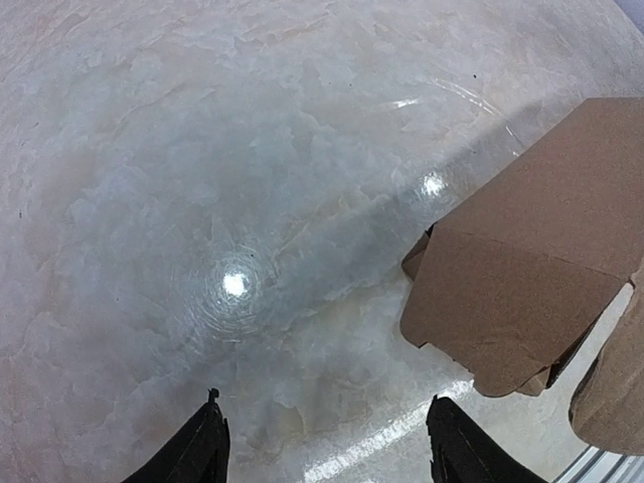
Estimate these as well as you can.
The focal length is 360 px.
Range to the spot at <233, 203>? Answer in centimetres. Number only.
19.7

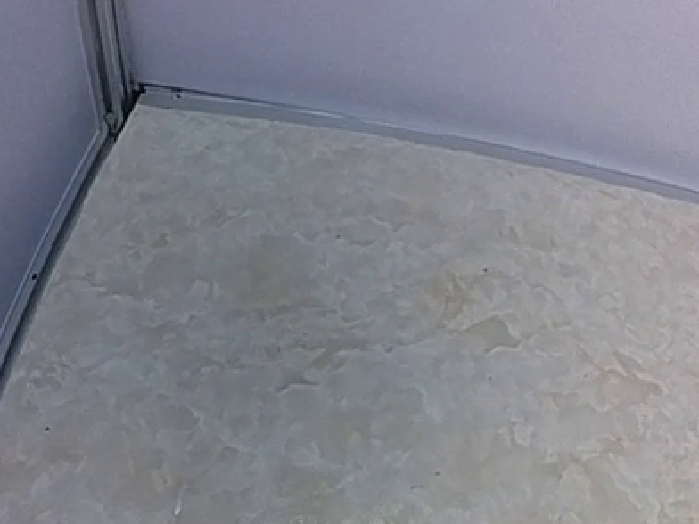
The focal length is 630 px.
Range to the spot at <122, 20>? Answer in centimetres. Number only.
52.2

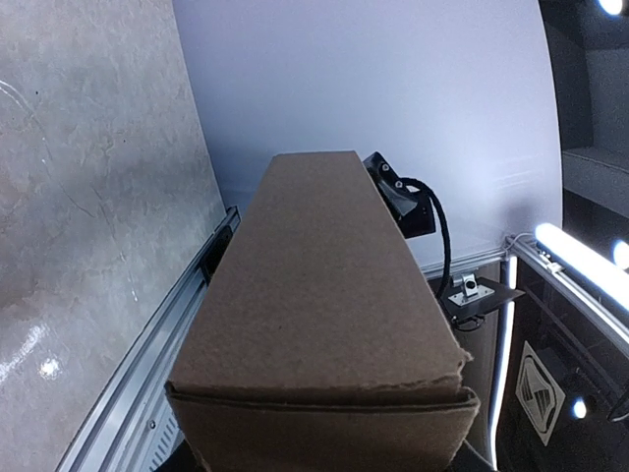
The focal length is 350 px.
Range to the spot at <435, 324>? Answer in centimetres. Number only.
6.4

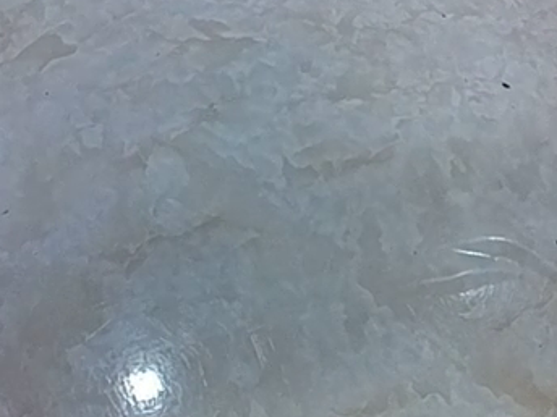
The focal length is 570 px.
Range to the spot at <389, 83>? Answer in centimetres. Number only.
38.1

